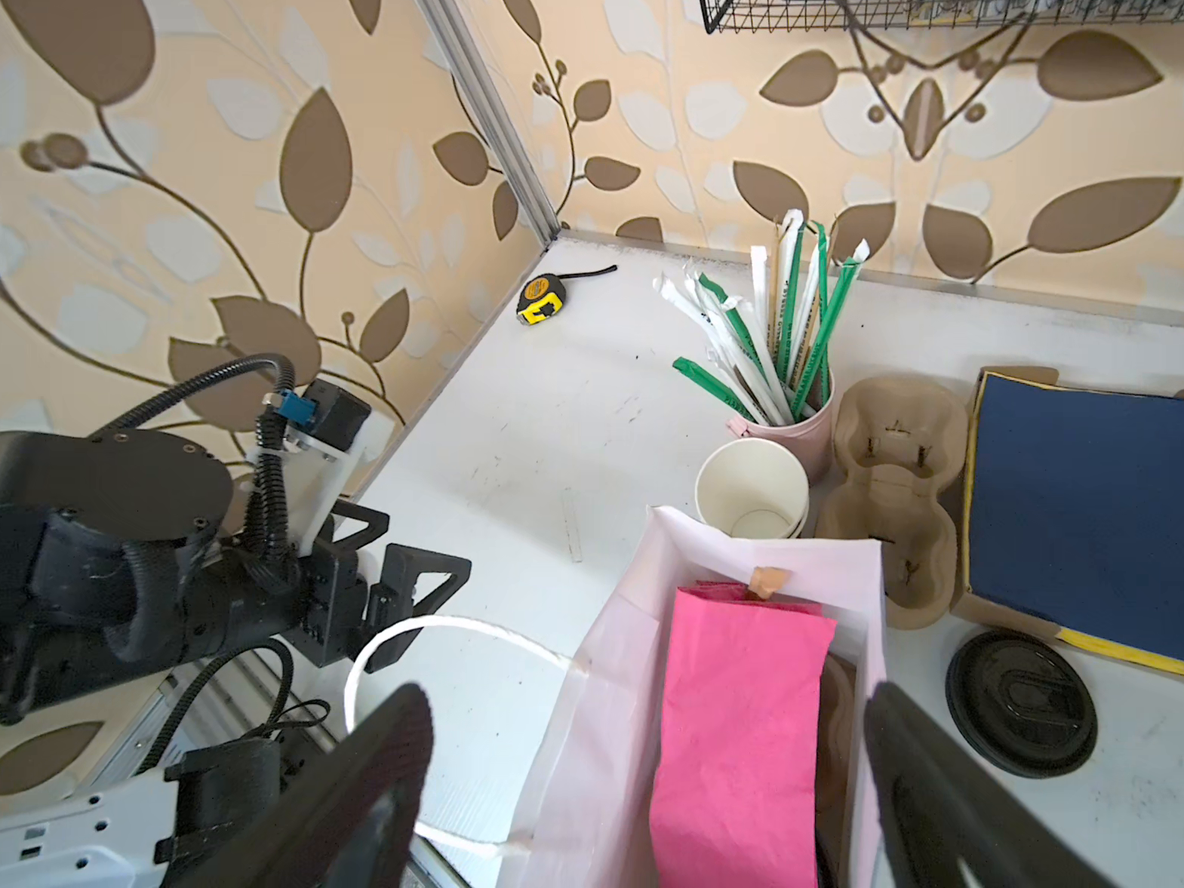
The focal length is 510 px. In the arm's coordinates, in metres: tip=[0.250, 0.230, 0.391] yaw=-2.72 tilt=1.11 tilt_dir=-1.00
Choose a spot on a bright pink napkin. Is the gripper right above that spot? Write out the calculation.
Bright pink napkin: pixel (732, 804)
Going straight down, the gripper lands at: (763, 785)
Offset right in the image ~ -0.018 m
Offset up in the image ~ -0.007 m
Image right, in the arm's axes = (cos(yaw), sin(yaw)) = (cos(-2.72), sin(-2.72)) = (-0.912, -0.409)
Image up, in the arm's axes = (-sin(yaw), cos(yaw)) = (0.409, -0.912)
Move = offset right * image right + offset up * image up = -0.018 * (-0.912, -0.409) + (-0.007) * (0.409, -0.912) = (0.014, 0.014) m
New position = tip + move = (0.250, 0.230) + (0.014, 0.014) = (0.264, 0.244) m
Distance to move = sqrt(0.014**2 + 0.014**2) = 0.01980 m
Lined up (within 0.02 m)? 0.01980 < 0.02, so yes
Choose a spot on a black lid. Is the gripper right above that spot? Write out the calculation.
Black lid: pixel (1019, 697)
Going straight down, the gripper lands at: (763, 785)
Offset right in the image ~ 0.170 m
Offset up in the image ~ 0.053 m
Image right, in the arm's axes = (cos(yaw), sin(yaw)) = (cos(-2.72), sin(-2.72)) = (-0.912, -0.409)
Image up, in the arm's axes = (-sin(yaw), cos(yaw)) = (0.409, -0.912)
Move = offset right * image right + offset up * image up = 0.170 * (-0.912, -0.409) + 0.053 * (0.409, -0.912) = (-0.133, -0.118) m
New position = tip + move = (0.250, 0.230) + (-0.133, -0.118) = (0.117, 0.112) m
Distance to move = sqrt((-0.133)**2 + (-0.118)**2) = 0.178 m
Lined up (within 0.02 m)? 0.178 >= 0.02, so no
